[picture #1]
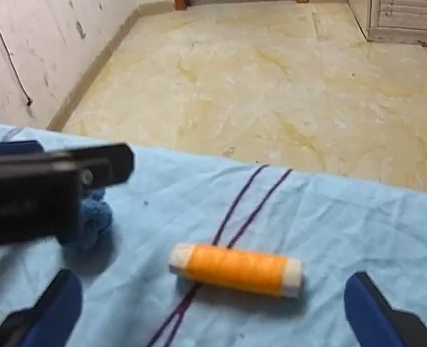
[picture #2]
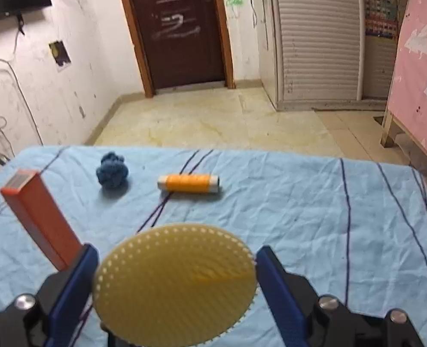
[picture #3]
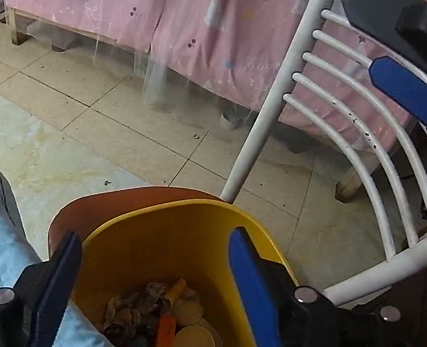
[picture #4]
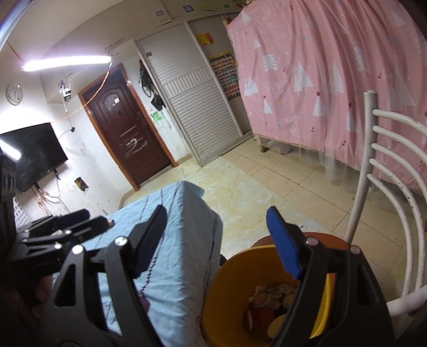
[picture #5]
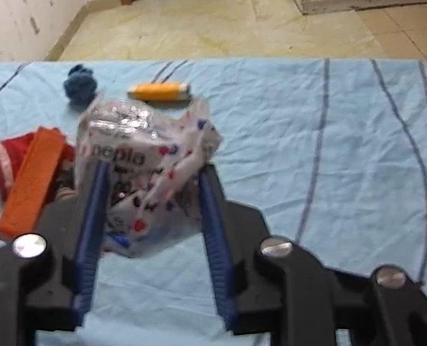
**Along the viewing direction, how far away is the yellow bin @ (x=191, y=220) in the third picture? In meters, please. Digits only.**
0.346

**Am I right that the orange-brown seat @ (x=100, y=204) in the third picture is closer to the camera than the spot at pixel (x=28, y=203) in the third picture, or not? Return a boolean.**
True

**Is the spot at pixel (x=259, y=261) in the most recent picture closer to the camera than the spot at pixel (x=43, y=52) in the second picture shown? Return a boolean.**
True

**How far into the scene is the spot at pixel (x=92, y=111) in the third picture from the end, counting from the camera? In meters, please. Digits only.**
1.246

